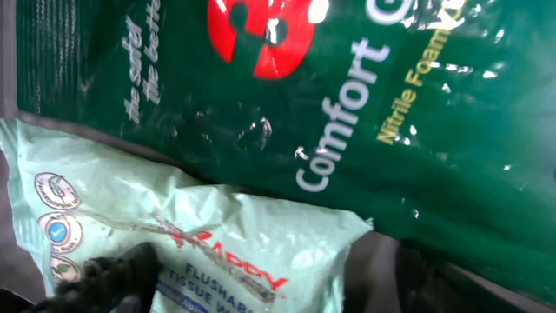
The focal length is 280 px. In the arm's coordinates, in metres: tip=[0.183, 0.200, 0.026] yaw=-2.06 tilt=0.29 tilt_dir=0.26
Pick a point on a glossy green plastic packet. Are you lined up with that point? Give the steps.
Glossy green plastic packet: at (363, 107)
Going straight down, the gripper lands at: (276, 256)
Offset right in the image: about 0.024 m
Offset up in the image: about 0.051 m
Image right, in the arm's axes = (cos(yaw), sin(yaw)) = (cos(-2.06), sin(-2.06)) = (-0.470, -0.883)
Image up, in the arm's axes = (-sin(yaw), cos(yaw)) = (0.883, -0.470)
Move = offset right * image right + offset up * image up = 0.024 * (-0.470, -0.883) + 0.051 * (0.883, -0.470) = (0.034, -0.045) m
Goal = tip + move = (0.183, 0.200) + (0.034, -0.045) = (0.217, 0.155) m
Length of the move = sqrt(0.034^2 + (-0.045)^2) = 0.056 m
Lined up (within 0.02 m)? 0.056 >= 0.02, so no
